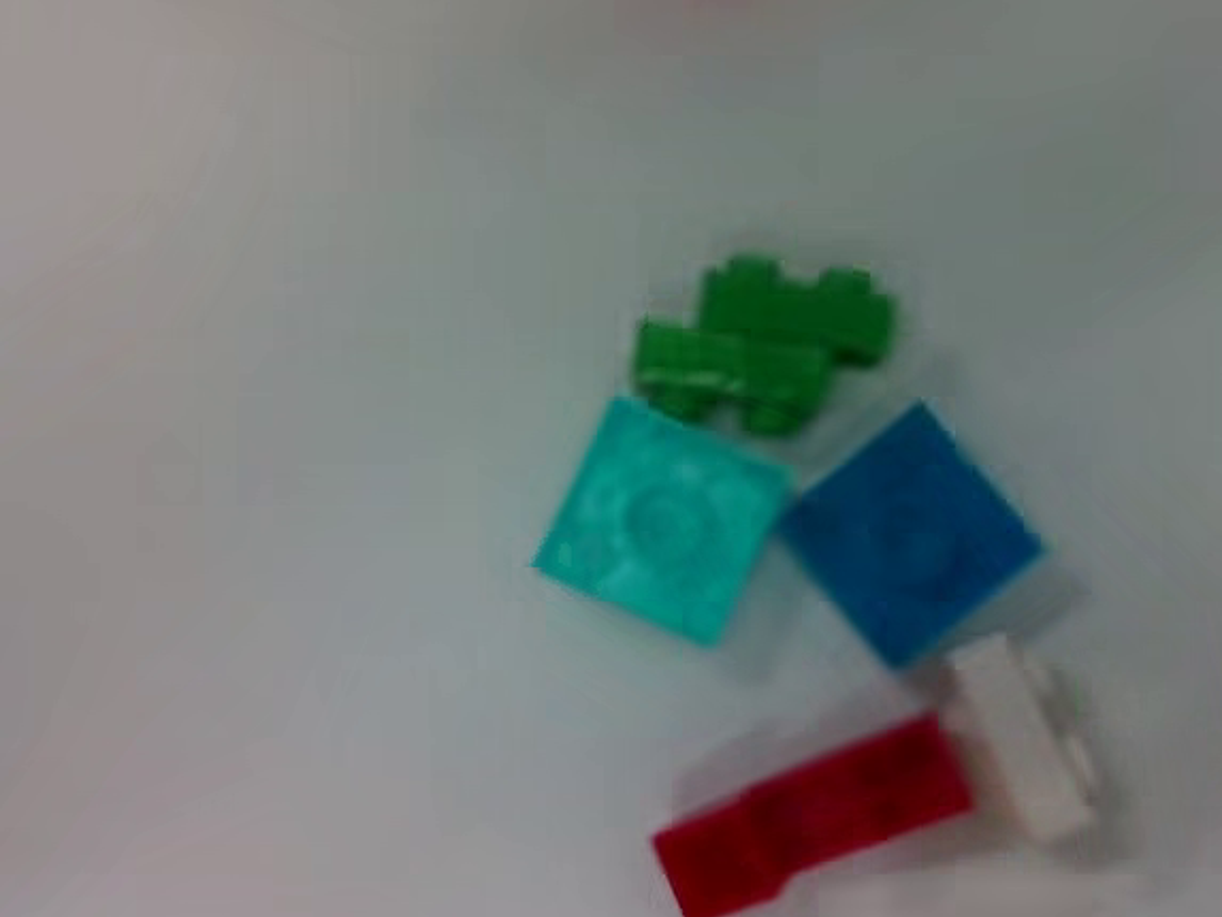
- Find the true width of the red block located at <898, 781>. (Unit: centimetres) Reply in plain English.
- It measures about 1.4 cm.
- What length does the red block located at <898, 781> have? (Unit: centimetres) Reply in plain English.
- Probably 4.7 cm.
